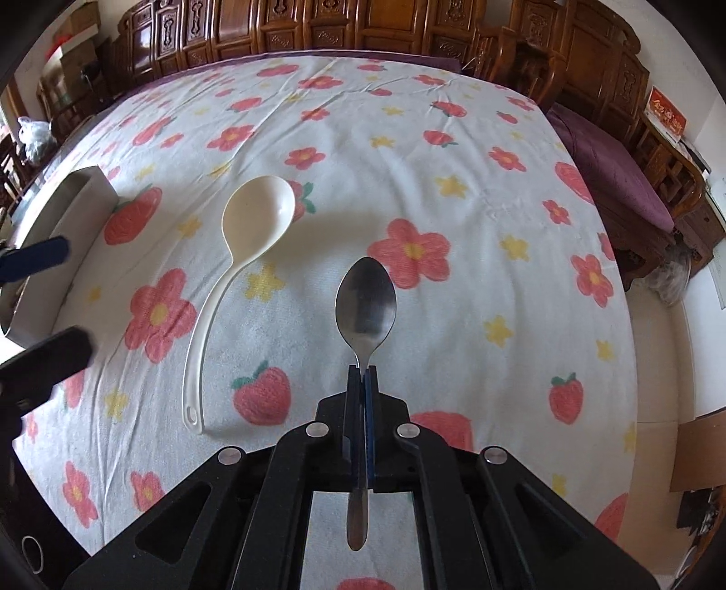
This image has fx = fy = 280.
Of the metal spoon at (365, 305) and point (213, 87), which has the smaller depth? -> metal spoon at (365, 305)
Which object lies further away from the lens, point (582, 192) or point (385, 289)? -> point (582, 192)
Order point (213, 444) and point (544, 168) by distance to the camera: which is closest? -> point (213, 444)
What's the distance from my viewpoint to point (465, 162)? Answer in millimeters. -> 233
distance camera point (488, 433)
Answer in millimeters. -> 134
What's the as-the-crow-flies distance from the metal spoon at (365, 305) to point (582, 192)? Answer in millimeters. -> 318
